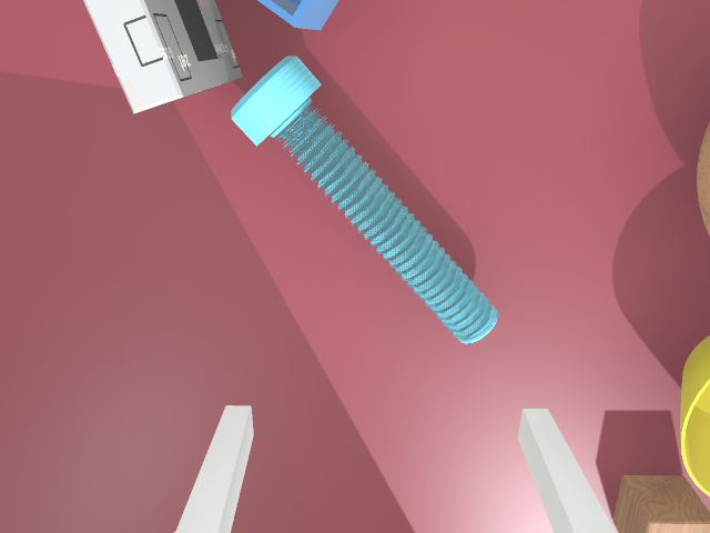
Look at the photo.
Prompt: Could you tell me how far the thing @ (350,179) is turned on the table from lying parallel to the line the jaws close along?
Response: 48°.

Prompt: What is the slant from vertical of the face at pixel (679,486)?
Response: 0°.

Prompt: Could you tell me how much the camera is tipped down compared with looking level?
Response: 68°.

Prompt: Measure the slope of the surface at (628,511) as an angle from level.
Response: 90°.

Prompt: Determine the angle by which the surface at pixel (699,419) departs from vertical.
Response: 28°.

